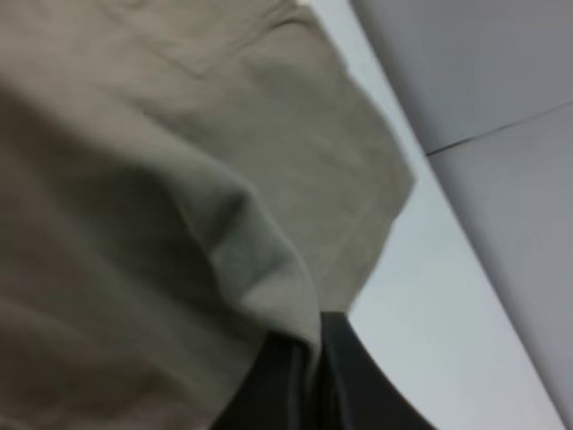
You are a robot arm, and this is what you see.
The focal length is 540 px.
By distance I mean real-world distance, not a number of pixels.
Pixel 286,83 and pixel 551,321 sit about 334 mm from each other.
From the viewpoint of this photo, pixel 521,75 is 420 mm away.
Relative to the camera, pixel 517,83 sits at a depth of 426 mm.
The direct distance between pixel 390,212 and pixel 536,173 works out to 127 mm.
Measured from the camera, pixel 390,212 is 430 mm away.
